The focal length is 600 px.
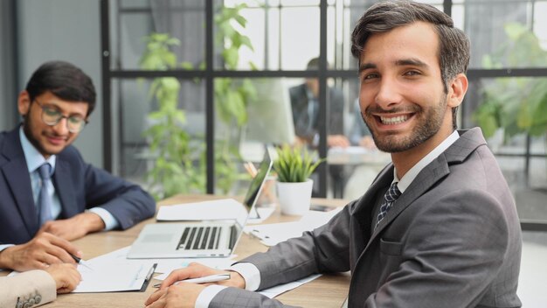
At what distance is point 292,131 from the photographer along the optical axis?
4.13 metres

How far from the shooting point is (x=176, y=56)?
413 centimetres

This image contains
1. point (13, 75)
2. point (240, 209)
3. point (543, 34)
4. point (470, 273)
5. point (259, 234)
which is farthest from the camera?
point (13, 75)

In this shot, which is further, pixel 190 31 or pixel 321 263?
pixel 190 31

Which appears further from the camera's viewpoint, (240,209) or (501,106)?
(501,106)

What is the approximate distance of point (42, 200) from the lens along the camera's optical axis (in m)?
2.39

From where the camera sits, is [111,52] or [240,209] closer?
[240,209]

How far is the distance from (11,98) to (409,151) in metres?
3.72

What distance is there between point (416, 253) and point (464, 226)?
0.34 feet

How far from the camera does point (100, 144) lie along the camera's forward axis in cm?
463

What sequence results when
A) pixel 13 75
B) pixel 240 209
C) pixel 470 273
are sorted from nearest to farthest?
1. pixel 470 273
2. pixel 240 209
3. pixel 13 75

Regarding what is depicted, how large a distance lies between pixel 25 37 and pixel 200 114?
1.45m

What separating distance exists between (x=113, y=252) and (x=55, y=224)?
32 cm

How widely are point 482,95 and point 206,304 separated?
2.92 m

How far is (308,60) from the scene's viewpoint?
394cm

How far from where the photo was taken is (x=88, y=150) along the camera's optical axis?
4625mm

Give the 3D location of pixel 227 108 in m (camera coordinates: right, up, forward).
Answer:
(-0.31, 0.31, 4.11)

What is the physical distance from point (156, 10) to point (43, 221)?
7.04ft

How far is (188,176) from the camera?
425cm

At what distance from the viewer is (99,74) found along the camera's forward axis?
468 cm

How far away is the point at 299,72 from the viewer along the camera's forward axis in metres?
3.92

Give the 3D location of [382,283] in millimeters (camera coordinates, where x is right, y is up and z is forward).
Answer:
(232, -277, 1281)

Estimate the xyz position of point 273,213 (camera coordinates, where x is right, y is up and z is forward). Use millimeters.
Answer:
(2, -252, 2523)
